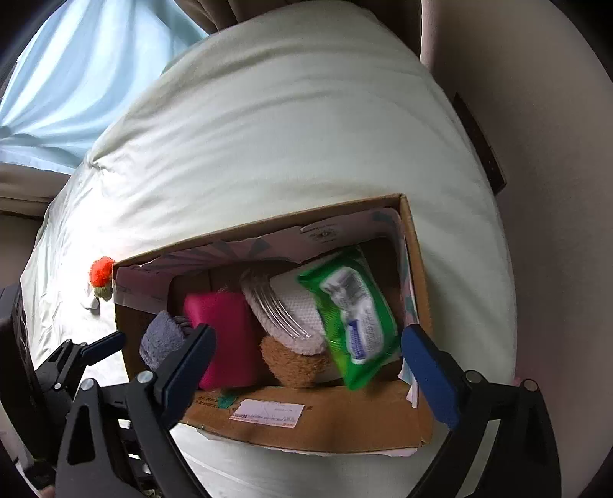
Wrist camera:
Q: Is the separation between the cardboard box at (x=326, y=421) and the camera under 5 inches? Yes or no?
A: No
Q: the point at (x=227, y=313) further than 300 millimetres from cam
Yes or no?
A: No
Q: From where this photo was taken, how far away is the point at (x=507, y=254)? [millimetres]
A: 176 millimetres
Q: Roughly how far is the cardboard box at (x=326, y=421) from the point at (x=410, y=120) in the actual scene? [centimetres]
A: 31.0 centimetres
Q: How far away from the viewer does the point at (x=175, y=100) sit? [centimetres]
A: 33.2 centimetres
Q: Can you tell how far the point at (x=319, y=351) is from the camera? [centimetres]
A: 18.6 centimetres
